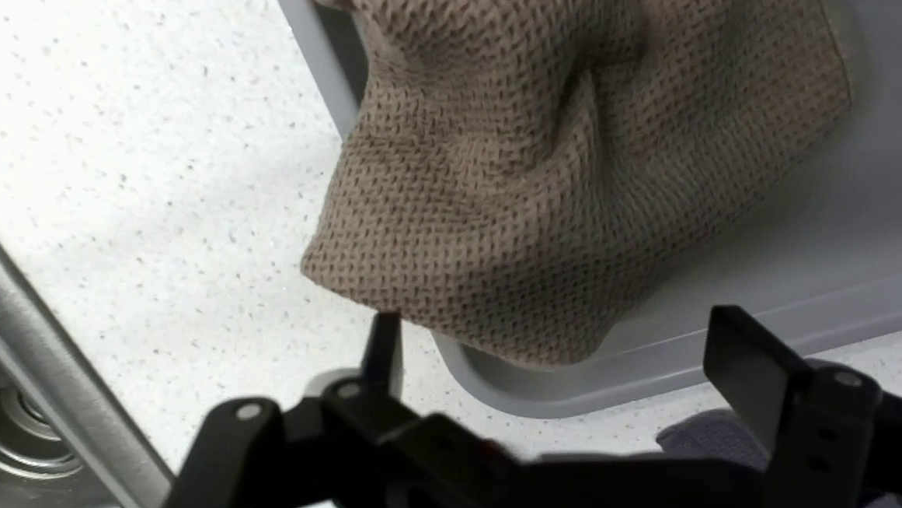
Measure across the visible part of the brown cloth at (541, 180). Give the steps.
Actual size ≈ 17.2 cm
Edge pixels: (332, 180), (776, 180)
Size in pixels = 776 − 332 = 444 px
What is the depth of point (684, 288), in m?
0.277
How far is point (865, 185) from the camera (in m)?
0.252
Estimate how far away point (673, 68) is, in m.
0.199
